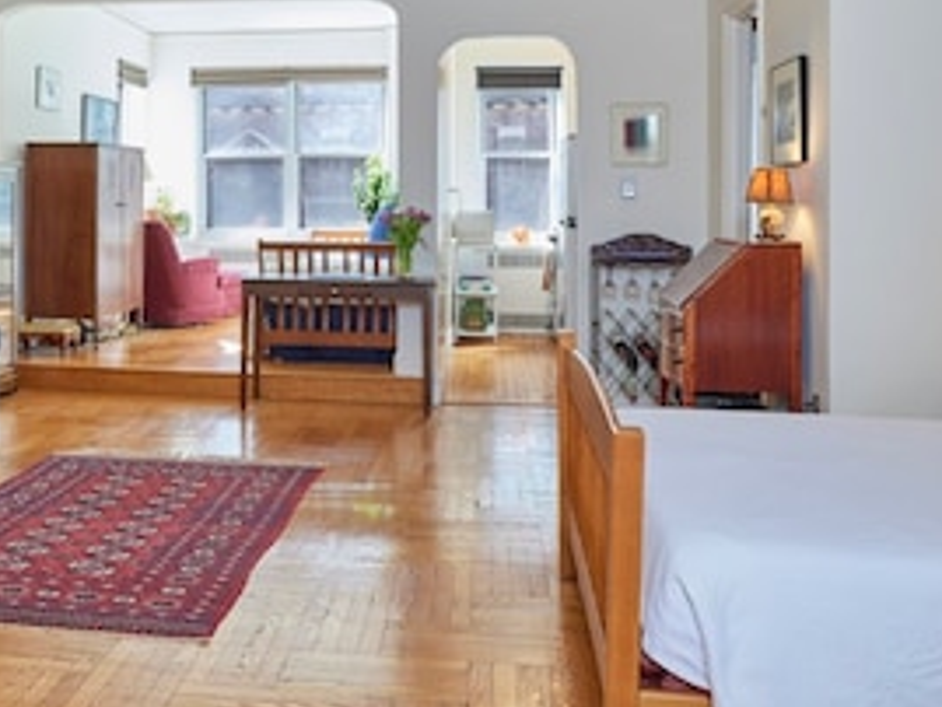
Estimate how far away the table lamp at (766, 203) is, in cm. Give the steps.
Endpoints: (768, 164), (768, 241)
Actual size: about 31.7 cm
Size in pixels = 241 - 164 = 77 px
Focal length: about 1010 px
Depth = focal length * actual size / size in pixels = 1010 * 31.7 / 77 = 415.8 cm
